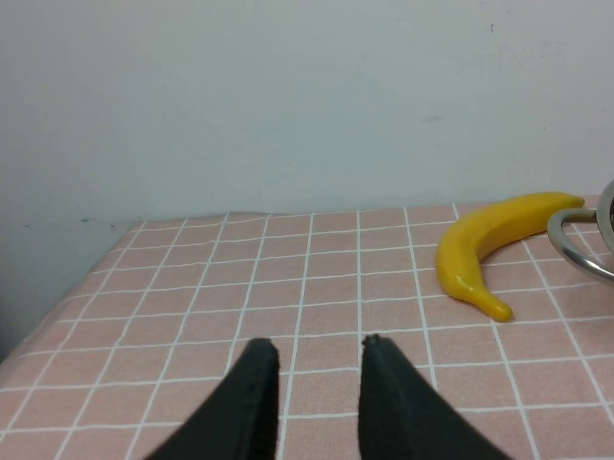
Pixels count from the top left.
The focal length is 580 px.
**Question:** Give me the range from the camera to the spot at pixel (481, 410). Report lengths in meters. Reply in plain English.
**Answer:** The spot at pixel (481, 410) has a depth from the camera of 0.339 m.

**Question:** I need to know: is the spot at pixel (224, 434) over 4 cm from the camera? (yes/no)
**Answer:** yes

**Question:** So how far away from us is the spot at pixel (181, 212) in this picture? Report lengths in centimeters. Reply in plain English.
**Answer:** The z-distance from the camera to the spot at pixel (181, 212) is 60.9 cm.

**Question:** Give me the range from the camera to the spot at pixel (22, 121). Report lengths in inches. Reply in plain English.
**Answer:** The estimated depth of the spot at pixel (22, 121) from the camera is 22.0 in.

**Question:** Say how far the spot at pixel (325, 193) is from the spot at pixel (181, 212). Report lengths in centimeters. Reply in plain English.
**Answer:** The spot at pixel (325, 193) and the spot at pixel (181, 212) sit about 15.3 cm from each other.

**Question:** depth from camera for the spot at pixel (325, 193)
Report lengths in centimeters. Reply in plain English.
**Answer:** The range from the camera to the spot at pixel (325, 193) is 58.4 cm.

